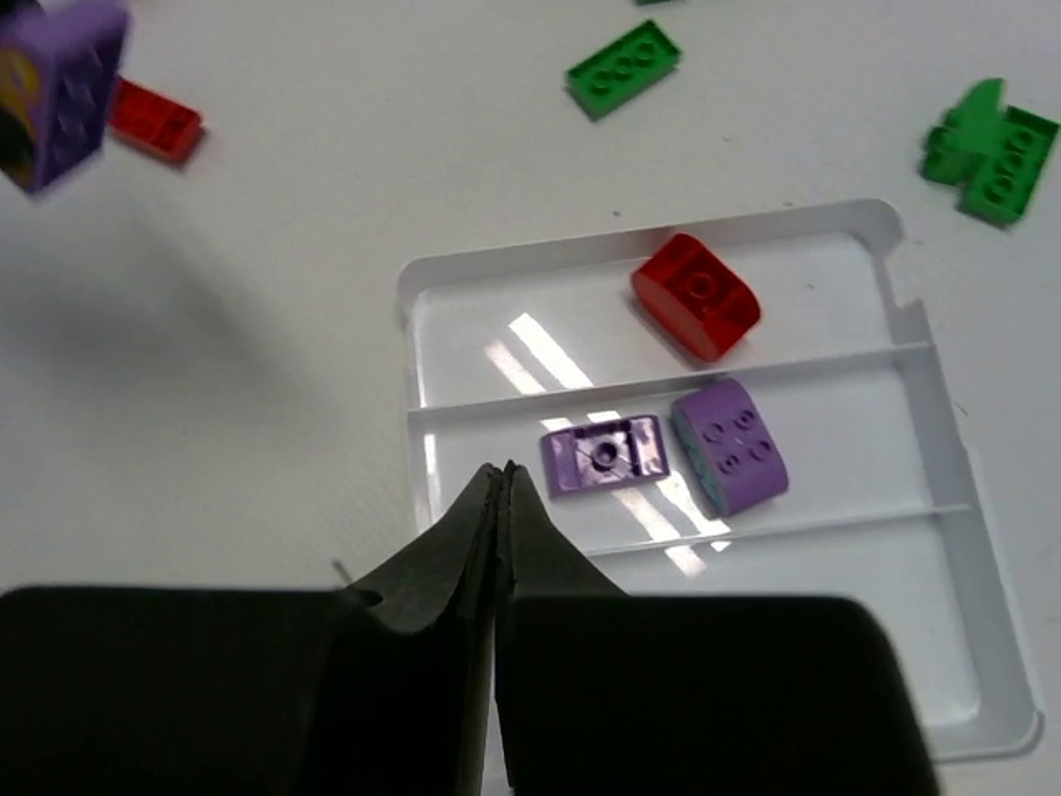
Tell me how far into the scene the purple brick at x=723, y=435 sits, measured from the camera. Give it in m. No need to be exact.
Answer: 0.30 m
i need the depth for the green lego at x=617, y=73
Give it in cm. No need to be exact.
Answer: 38 cm
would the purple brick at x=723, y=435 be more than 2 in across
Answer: no
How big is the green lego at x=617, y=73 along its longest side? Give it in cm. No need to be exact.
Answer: 7 cm
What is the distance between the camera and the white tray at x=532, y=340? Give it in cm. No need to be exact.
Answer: 36 cm
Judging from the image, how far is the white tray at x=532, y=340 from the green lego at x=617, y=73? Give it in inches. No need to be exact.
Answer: 7 in
